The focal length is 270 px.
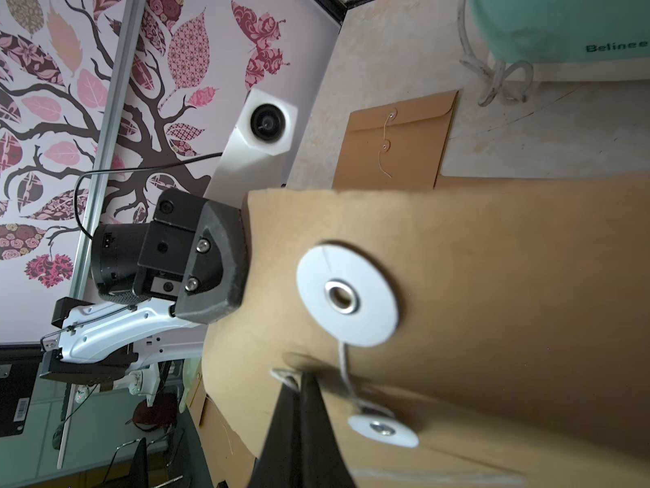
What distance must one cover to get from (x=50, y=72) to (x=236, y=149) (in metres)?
0.611

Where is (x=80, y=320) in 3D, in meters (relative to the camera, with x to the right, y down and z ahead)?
(-0.290, 0.084, 0.296)

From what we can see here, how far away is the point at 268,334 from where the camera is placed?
9.6cm

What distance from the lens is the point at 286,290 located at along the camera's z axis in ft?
0.264

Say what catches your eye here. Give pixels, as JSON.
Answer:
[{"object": "smaller disc", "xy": [382, 430]}, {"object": "thin string", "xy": [344, 367]}]

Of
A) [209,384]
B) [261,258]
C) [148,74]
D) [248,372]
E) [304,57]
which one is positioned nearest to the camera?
[261,258]

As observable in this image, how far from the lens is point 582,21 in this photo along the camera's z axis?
28.3 cm

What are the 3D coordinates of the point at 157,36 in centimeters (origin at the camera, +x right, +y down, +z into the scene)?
(-36.5, -41.8, 54.0)

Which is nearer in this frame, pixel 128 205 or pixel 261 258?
pixel 261 258

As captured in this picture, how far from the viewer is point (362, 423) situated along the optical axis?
94 millimetres

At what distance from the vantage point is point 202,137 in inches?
26.34

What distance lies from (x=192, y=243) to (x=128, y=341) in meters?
0.233

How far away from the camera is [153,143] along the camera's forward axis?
0.608m

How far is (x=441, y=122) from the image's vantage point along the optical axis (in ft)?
1.554

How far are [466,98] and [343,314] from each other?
49.8 cm

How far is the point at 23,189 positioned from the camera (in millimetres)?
496

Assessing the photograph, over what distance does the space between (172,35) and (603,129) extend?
29.59 inches

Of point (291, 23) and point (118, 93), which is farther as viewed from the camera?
point (291, 23)
